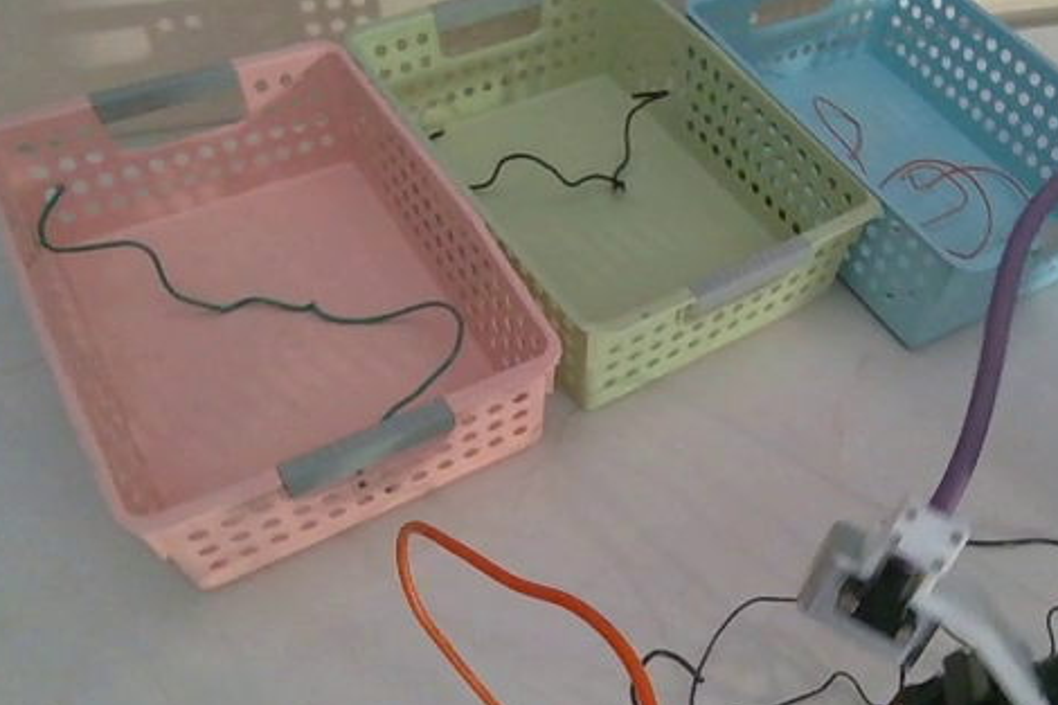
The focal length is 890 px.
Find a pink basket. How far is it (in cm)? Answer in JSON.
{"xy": [239, 444], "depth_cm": 47.4}
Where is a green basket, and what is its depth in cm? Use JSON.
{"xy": [734, 224], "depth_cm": 60.4}
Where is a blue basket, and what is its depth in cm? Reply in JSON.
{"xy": [939, 106], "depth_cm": 69.4}
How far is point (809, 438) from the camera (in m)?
0.521
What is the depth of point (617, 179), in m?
0.610
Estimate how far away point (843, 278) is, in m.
0.585
